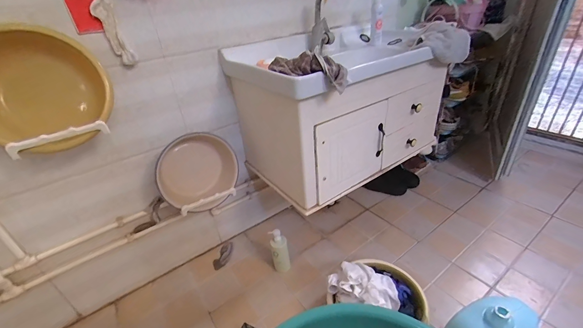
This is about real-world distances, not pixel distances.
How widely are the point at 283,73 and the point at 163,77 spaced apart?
0.459 m

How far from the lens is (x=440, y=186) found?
1.599 m

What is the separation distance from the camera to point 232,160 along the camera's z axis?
1.057 m

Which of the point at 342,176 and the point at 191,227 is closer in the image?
the point at 342,176

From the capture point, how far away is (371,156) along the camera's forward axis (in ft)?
3.490

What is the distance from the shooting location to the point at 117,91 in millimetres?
863

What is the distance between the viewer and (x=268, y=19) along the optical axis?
1069mm

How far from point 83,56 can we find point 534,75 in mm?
2326

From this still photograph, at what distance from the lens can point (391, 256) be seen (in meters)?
1.215

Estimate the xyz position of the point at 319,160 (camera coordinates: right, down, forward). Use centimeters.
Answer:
(9.0, -1.2, 88.6)

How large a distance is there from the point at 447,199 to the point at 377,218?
40.9cm

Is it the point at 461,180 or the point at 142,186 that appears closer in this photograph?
the point at 142,186

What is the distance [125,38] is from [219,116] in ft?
1.339

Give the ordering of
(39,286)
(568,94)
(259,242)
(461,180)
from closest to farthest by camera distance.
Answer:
(39,286)
(259,242)
(461,180)
(568,94)

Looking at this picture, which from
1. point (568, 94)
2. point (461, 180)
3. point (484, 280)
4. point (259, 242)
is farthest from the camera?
point (568, 94)

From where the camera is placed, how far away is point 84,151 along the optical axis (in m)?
0.873

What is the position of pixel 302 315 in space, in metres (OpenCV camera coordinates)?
(0.019, 0.275, 0.498)

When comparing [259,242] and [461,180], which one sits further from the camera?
[461,180]

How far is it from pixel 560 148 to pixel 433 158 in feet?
2.616

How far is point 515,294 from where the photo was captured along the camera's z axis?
1012mm

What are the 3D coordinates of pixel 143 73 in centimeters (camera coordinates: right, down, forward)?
(-47.8, -29.4, 88.8)

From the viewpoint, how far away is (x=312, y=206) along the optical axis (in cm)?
94.8

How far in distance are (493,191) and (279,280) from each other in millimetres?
1245
